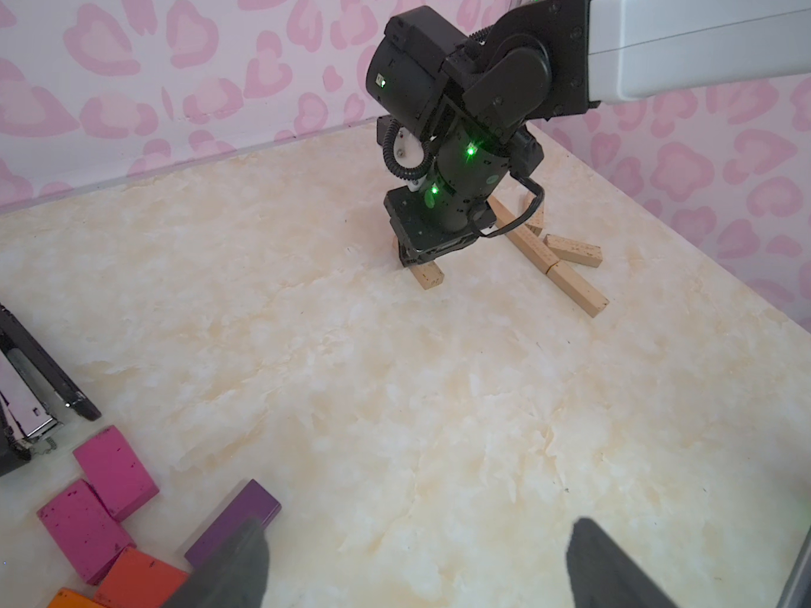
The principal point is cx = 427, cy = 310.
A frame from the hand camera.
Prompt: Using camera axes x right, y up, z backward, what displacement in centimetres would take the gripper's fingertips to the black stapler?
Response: (-29.5, -2.1, -18.6)

